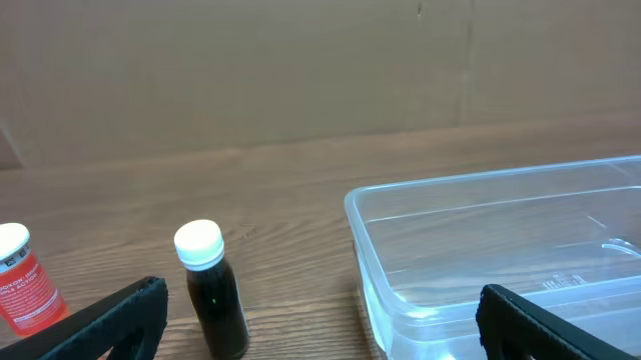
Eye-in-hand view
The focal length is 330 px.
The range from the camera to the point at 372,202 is 10.6 inches.
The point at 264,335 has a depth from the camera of 10.7 inches.
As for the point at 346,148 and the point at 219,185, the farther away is the point at 346,148.
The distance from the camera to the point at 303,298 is 11.9 inches.
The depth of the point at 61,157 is 22.7 inches.
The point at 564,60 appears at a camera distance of 24.7 inches.
